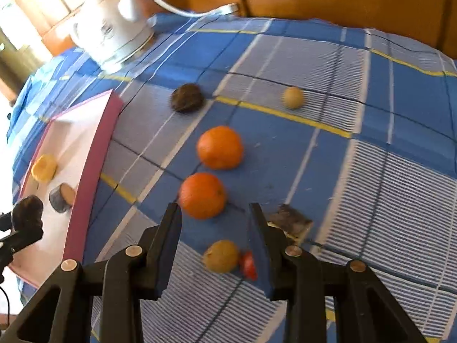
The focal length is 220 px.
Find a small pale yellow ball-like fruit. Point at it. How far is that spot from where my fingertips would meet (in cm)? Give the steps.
Where the fingertips would meet: pixel (215, 210), depth ≈ 12.9 cm
Small pale yellow ball-like fruit: pixel (293, 97), depth ≈ 21.3 cm
Forward = object depth - fingertip depth = 21.3 - 12.9 = 8.4 cm
Right of the fingertips ≈ 8.1 cm
Down from the fingertips ≈ -9.0 cm
Straight-line distance = √(forward² + right² + down²) = √(8.4² + 8.1² + (-9.0)²) = 14.7 cm
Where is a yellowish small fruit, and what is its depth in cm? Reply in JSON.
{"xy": [221, 255], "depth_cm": 14.5}
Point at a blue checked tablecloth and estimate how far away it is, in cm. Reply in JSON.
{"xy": [398, 150], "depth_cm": 15.6}
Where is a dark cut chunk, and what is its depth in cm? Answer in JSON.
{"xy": [290, 221], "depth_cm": 13.5}
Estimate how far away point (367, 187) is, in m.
0.154
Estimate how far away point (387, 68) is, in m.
0.204
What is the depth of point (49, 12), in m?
0.706
